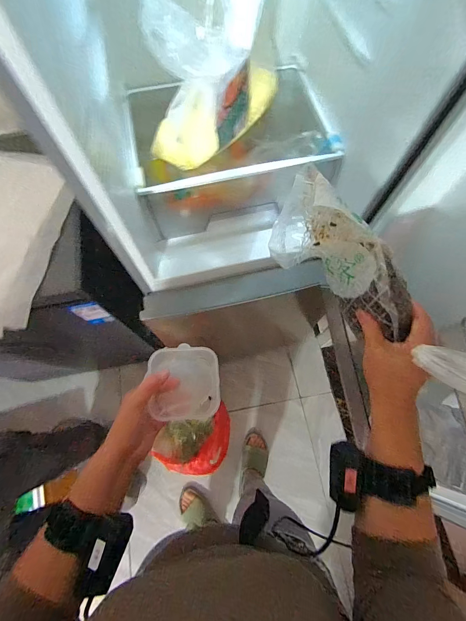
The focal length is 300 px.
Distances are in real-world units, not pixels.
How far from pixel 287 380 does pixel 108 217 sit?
1.179 m

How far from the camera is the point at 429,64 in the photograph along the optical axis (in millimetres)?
380

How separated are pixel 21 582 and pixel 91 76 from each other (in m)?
0.590

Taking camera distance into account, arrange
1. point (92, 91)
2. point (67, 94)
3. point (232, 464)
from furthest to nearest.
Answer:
point (232, 464), point (92, 91), point (67, 94)

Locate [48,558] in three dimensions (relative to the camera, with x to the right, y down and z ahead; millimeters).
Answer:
(-188, 254, 304)

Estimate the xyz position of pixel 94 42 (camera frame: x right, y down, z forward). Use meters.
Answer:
(-0.200, -0.389, 0.430)

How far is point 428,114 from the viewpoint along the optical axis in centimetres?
39.9

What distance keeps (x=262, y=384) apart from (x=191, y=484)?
0.526 metres

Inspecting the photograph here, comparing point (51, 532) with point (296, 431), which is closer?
point (51, 532)

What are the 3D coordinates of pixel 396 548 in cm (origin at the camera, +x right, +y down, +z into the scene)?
(17.3, 25.2, 31.4)

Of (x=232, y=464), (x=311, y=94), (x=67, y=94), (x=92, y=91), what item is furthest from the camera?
(x=232, y=464)

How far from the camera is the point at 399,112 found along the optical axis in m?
0.452

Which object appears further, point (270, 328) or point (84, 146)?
point (270, 328)

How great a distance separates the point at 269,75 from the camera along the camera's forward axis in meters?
0.583

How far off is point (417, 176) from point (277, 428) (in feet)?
4.021

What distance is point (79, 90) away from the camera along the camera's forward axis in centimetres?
35.1

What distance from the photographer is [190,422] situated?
118.2cm

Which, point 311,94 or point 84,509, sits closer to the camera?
point 84,509

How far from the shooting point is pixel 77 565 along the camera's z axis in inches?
11.97

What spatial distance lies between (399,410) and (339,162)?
498 millimetres

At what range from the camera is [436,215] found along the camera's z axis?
1.365ft

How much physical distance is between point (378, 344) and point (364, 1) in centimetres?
51.9

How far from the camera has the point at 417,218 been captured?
442 mm
